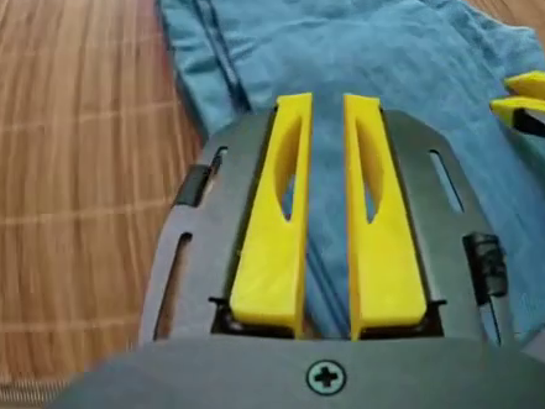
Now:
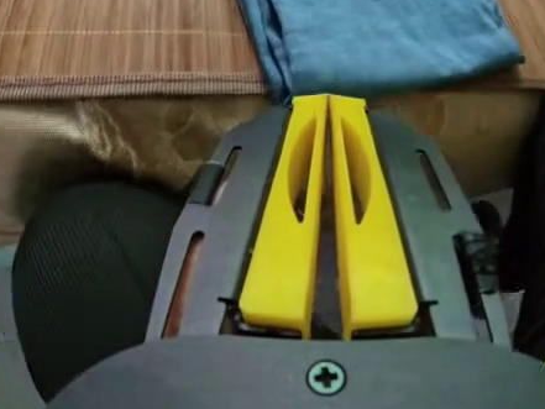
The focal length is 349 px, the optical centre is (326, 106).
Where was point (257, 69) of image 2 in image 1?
hidden
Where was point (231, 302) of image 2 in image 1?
on the gripper
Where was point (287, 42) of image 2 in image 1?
hidden
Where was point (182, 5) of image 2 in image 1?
hidden
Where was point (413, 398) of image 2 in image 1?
on the gripper
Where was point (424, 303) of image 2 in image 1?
on the gripper
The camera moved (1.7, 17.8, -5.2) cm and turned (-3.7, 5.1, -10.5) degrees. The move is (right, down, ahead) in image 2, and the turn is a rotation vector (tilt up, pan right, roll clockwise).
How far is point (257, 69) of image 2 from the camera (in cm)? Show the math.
In image 1: hidden, so can't triangulate
Depth by eye ≈ 21.3 cm
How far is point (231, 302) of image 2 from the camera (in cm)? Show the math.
In image 1: it moves with the camera, so can't triangulate
Depth by eye ≈ 6.2 cm
